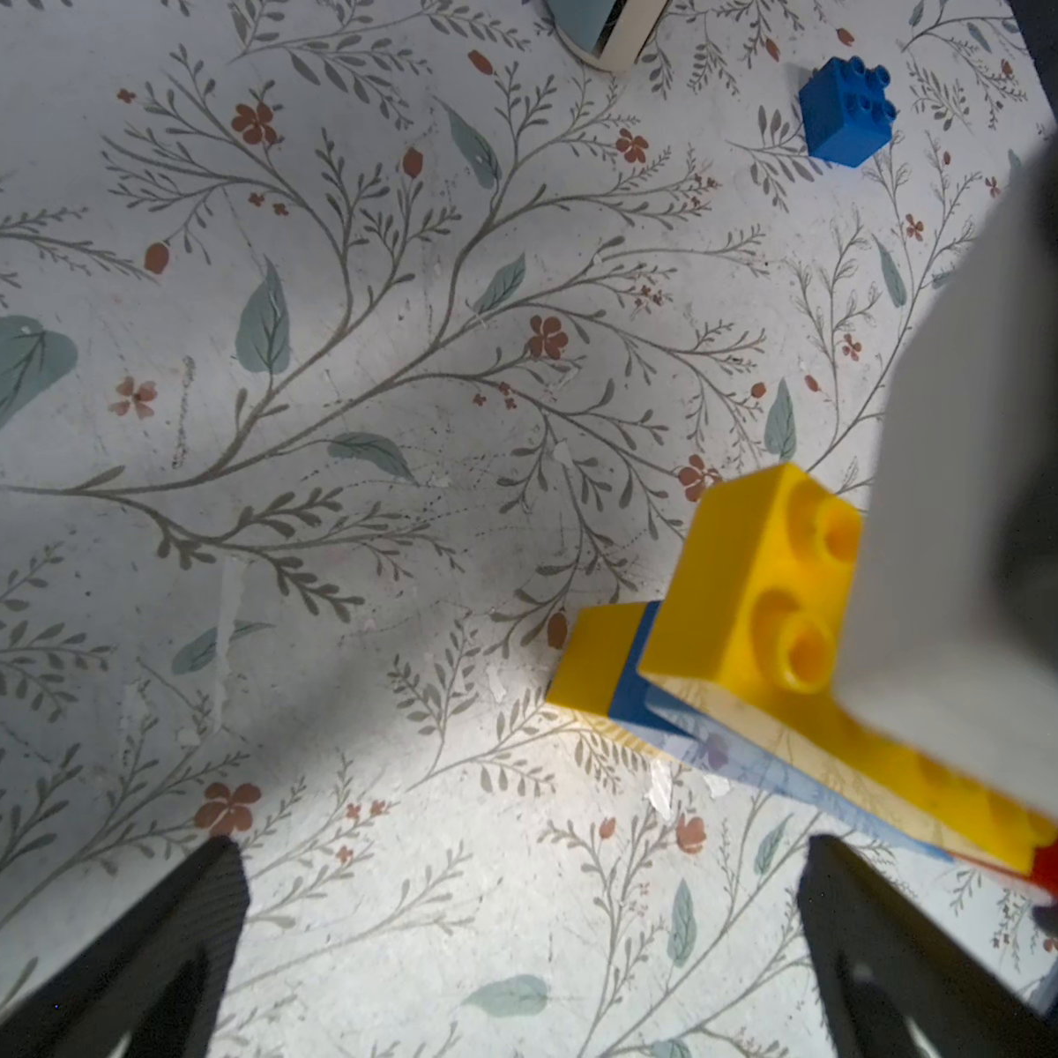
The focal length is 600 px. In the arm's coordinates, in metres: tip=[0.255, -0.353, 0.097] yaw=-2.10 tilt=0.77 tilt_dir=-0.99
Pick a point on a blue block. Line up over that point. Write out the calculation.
Blue block: at (845, 108)
Spot straight below the gripper: (403, 776)
Gap right in the image ~ 0.178 m
Gap up in the image ~ 0.252 m
Image right, in the arm's axes = (cos(yaw), sin(yaw)) = (cos(-2.10), sin(-2.10)) = (-0.505, -0.863)
Image up, in the arm's axes = (-sin(yaw), cos(yaw)) = (0.863, -0.505)
Move = gap right * image right + gap up * image up = 0.178 * (-0.505, -0.863) + 0.252 * (0.863, -0.505) = (0.128, -0.281) m
New position = tip + move = (0.255, -0.353) + (0.128, -0.281) = (0.383, -0.634) m
Length of the move = sqrt(0.128**2 + (-0.281)**2) = 0.309 m
Lined up already (within 0.02 m)? 0.309 >= 0.02, so no
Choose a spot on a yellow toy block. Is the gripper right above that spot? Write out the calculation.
Yellow toy block: at (739, 651)
Spot straight below the gripper: (403, 776)
Gap right in the image ~ 0.015 m
Gap up in the image ~ 0.031 m
Image right, in the arm's axes = (cos(yaw), sin(yaw)) = (cos(-2.10), sin(-2.10)) = (-0.505, -0.863)
Image up, in the arm's axes = (-sin(yaw), cos(yaw)) = (0.863, -0.505)
Move = gap right * image right + gap up * image up = 0.015 * (-0.505, -0.863) + 0.031 * (0.863, -0.505) = (0.019, -0.029) m
New position = tip + move = (0.255, -0.353) + (0.019, -0.029) = (0.274, -0.382) m
Length of the move = sqrt(0.019**2 + (-0.029)**2) = 0.035 m
Lined up (within 0.02 m)? 0.035 >= 0.02, so no
